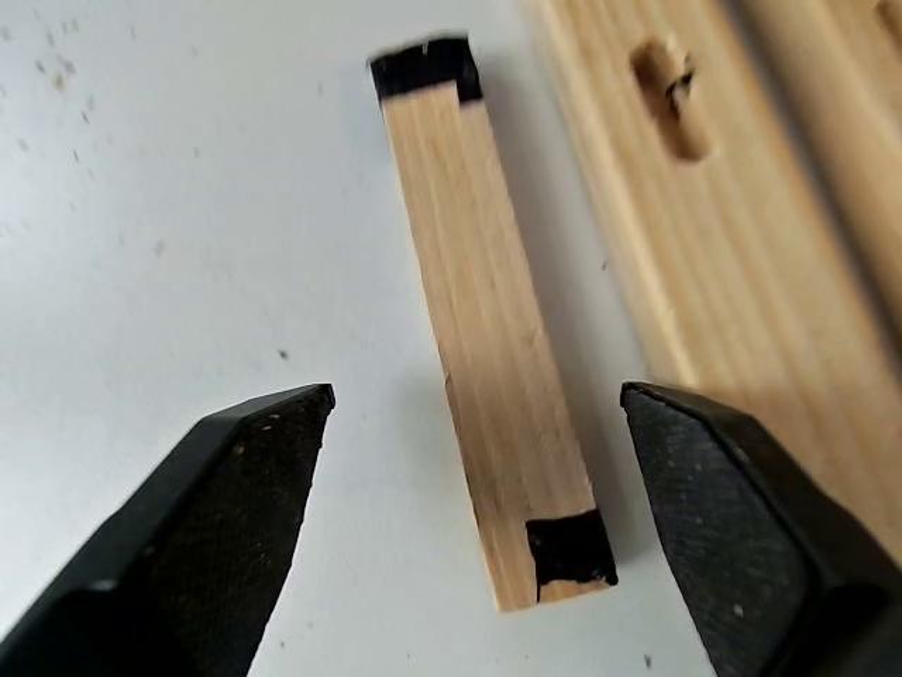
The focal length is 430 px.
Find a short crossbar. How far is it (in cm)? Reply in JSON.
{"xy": [439, 213], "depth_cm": 10.7}
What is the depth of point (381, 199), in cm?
11.9
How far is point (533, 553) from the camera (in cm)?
9.4
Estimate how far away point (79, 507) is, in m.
0.111
